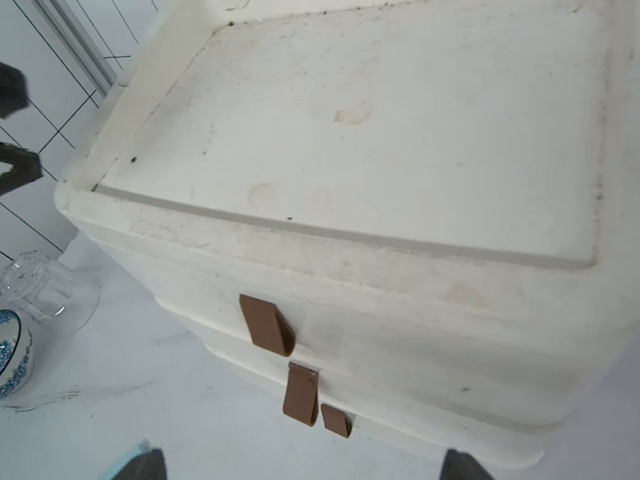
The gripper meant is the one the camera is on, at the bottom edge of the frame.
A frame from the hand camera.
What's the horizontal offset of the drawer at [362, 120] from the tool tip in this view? Right: 2.7 centimeters.
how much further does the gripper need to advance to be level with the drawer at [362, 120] 12.7 centimeters.
